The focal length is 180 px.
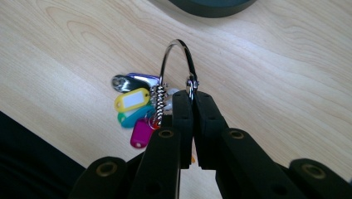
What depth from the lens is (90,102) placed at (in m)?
0.22

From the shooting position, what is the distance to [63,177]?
0.28 m

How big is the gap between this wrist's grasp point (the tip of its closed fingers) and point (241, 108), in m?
0.13

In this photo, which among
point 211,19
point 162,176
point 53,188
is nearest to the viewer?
point 162,176

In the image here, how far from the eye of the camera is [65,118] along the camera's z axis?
0.736 ft

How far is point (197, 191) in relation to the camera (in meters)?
0.23

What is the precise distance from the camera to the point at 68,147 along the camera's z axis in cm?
22.7

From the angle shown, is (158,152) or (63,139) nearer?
(158,152)

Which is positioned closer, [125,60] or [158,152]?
[158,152]

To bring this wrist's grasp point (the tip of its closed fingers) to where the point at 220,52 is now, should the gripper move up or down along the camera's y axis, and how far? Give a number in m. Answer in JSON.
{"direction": "up", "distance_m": 0.063}

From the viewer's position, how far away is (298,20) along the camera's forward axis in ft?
0.71

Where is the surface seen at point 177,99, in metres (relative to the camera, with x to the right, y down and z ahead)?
(0.001, 0.000, 0.105)

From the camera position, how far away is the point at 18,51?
21.9cm

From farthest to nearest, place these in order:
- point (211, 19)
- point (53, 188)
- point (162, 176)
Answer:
point (53, 188) → point (211, 19) → point (162, 176)

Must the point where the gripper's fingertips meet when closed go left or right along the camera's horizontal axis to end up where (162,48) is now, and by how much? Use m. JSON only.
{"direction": "left", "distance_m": 0.025}

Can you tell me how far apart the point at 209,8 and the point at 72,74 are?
0.584 feet

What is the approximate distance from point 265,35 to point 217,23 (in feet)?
0.20

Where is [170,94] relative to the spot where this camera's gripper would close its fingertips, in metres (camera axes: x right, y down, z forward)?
(-0.015, -0.013, 0.104)

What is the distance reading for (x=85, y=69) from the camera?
22.0 cm

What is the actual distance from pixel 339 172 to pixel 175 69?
244 millimetres

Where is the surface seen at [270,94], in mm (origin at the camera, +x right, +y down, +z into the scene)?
(117, -5, 222)

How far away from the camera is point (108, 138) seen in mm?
226

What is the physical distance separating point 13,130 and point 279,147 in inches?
14.41

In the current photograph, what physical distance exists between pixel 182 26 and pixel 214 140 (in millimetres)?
174

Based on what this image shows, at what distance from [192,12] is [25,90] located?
0.23 metres

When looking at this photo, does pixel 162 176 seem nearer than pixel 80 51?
Yes

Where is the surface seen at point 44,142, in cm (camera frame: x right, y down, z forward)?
(-19.1, 6.3, 26.2)
